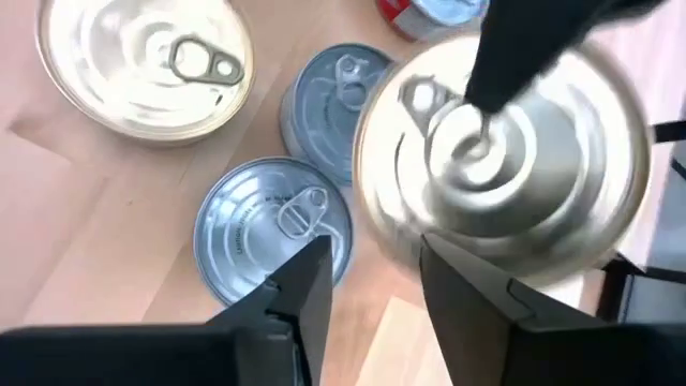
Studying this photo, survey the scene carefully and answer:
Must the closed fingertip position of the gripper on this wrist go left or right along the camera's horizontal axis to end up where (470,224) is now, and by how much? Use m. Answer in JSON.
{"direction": "right", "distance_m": 0.032}

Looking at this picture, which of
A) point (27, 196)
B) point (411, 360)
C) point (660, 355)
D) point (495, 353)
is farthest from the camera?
point (411, 360)

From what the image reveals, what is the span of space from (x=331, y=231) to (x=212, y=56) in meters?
0.109

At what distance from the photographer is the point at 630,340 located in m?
0.036

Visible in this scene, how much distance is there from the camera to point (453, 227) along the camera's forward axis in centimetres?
11.4

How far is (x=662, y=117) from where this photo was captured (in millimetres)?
333

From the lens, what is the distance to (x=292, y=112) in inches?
7.80

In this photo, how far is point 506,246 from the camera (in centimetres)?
11.3

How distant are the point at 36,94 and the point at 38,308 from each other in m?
0.104

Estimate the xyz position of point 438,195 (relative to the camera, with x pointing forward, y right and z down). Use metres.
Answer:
(0.116, 0.032, 0.001)

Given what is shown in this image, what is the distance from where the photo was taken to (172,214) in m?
0.193

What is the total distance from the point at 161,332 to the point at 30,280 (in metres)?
0.188

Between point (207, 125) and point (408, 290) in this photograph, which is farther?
point (408, 290)

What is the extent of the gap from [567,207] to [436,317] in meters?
0.065

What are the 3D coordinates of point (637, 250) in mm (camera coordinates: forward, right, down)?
(309, 264, 51)

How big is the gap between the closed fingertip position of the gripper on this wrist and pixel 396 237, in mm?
9

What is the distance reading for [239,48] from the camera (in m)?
0.174

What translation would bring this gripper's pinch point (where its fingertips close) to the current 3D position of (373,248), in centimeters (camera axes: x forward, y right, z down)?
(13.7, 1.2, 2.0)

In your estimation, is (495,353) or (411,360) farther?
(411,360)

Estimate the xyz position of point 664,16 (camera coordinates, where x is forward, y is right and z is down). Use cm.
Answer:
(34.3, 31.8, -17.3)

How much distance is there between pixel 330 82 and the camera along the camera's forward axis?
0.209m

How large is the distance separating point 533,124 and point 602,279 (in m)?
0.328

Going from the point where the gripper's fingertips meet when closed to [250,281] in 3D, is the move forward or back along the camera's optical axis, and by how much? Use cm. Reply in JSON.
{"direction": "forward", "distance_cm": 7.2}

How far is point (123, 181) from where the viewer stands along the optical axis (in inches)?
7.24

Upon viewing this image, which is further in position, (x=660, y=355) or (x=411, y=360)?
(x=411, y=360)

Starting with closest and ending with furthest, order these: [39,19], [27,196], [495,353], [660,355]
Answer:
[660,355], [495,353], [39,19], [27,196]

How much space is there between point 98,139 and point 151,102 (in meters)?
0.050
